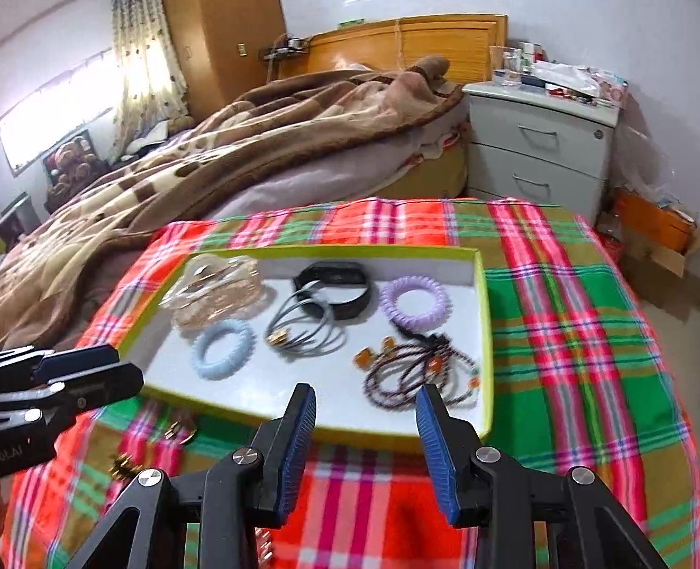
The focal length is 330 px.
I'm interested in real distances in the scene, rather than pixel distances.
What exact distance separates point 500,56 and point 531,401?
86.5 centimetres

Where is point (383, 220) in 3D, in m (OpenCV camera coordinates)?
(0.035, -0.066, 0.333)

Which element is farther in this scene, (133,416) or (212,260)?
(212,260)

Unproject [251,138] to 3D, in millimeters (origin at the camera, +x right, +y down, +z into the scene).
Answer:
(-308, -460, 916)

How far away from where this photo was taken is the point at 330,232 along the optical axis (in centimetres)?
33.2

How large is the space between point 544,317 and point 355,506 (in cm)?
18.8

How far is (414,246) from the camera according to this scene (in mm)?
252

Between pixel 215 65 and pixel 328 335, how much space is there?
2.039 meters

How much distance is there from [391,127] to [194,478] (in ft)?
2.339

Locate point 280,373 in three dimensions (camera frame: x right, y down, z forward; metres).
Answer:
(-0.049, 0.062, 0.218)

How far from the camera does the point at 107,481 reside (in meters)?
0.161

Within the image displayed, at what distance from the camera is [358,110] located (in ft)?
3.136

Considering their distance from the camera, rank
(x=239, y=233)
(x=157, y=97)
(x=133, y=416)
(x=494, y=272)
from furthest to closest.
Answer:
1. (x=157, y=97)
2. (x=239, y=233)
3. (x=494, y=272)
4. (x=133, y=416)

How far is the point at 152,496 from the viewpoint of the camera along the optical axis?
54 millimetres

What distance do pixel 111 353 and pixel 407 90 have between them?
87.7cm

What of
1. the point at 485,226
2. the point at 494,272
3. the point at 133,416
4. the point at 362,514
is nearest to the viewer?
the point at 362,514

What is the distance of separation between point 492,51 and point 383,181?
49.4 centimetres

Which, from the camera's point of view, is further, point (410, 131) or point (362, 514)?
point (410, 131)

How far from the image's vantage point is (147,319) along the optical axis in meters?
0.258

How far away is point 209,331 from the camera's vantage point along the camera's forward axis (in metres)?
0.253

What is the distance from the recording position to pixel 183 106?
6.694 feet

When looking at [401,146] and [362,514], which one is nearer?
[362,514]

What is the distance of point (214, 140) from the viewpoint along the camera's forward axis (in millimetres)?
981
